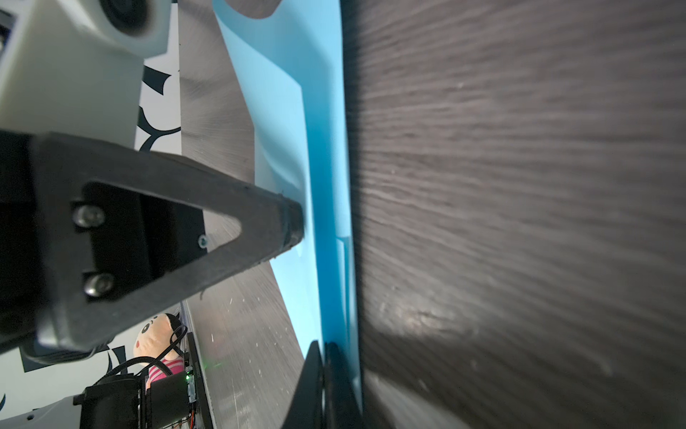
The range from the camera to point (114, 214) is three inches.
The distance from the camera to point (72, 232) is three inches.
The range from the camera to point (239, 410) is nine inches.
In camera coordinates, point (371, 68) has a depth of three inches.
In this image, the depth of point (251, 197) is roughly three inches.
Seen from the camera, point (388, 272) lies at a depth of three inches.
